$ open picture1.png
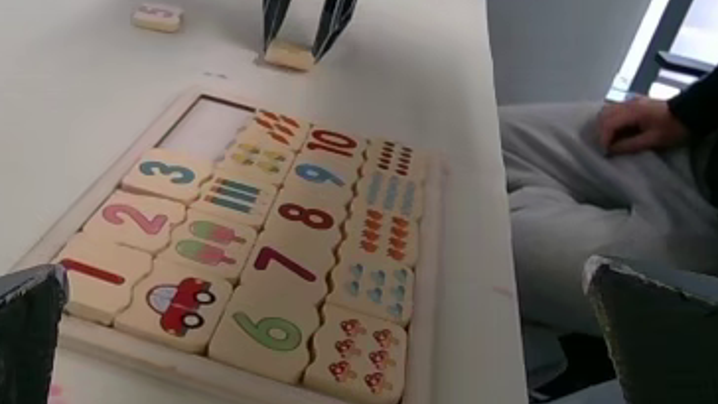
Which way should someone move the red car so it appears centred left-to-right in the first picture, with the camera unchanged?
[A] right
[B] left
A
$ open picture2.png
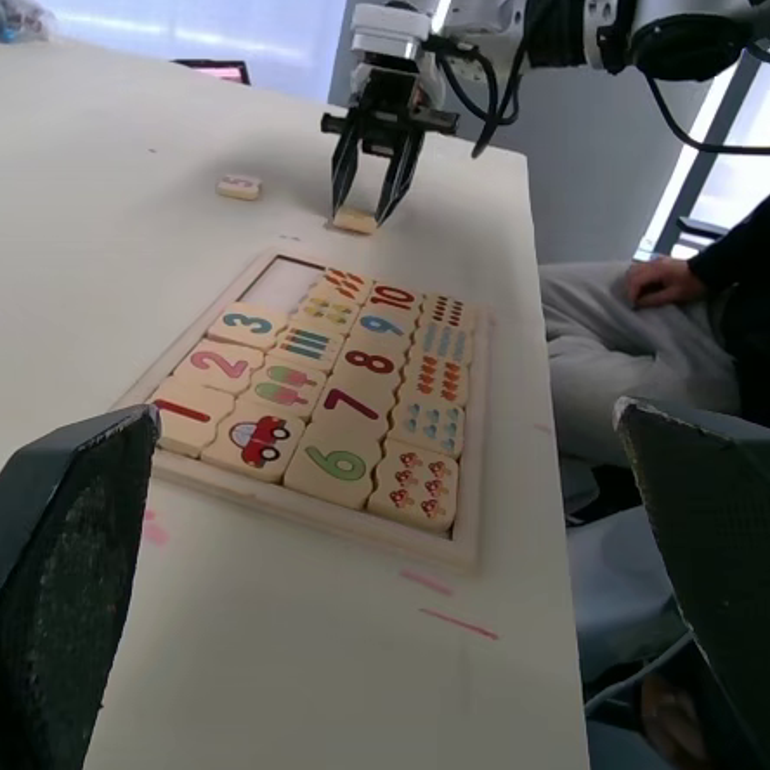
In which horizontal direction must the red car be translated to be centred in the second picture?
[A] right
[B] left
A
